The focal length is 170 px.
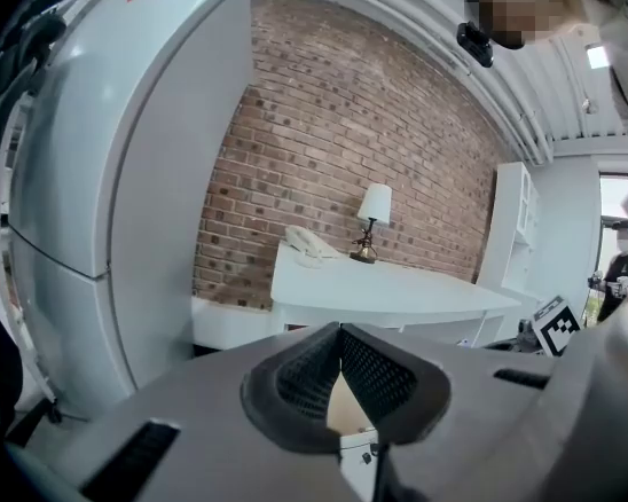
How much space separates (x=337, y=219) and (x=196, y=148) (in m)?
0.670

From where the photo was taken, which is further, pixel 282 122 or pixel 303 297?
pixel 282 122

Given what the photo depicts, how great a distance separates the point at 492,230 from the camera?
3.492ft

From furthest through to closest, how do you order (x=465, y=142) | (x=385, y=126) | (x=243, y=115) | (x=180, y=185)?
1. (x=465, y=142)
2. (x=385, y=126)
3. (x=243, y=115)
4. (x=180, y=185)

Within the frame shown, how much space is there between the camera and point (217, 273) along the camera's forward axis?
2.636 feet

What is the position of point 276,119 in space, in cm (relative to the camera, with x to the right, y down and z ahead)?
(-19.4, -62.6, 70.3)

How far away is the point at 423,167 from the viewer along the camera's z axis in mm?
902

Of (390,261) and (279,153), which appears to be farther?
(390,261)

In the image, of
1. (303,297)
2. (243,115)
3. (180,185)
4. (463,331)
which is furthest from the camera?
(243,115)

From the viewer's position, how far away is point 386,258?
975mm

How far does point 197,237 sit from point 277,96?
30.99 inches

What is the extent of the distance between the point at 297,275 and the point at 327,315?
0.109m

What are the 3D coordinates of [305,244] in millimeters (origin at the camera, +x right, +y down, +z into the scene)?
(-32, -23, 631)

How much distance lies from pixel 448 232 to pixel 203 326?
1.675 metres

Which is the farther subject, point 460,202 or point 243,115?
point 460,202

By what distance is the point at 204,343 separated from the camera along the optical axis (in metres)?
0.825

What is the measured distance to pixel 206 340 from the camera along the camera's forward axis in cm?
82.8

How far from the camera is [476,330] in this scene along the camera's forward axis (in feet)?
1.732

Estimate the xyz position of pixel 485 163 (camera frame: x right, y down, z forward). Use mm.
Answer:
(1552, -798, 1018)

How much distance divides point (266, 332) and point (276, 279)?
2.307ft

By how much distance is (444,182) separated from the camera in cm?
95.7

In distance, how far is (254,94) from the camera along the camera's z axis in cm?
65.2

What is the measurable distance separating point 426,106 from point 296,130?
3.149ft
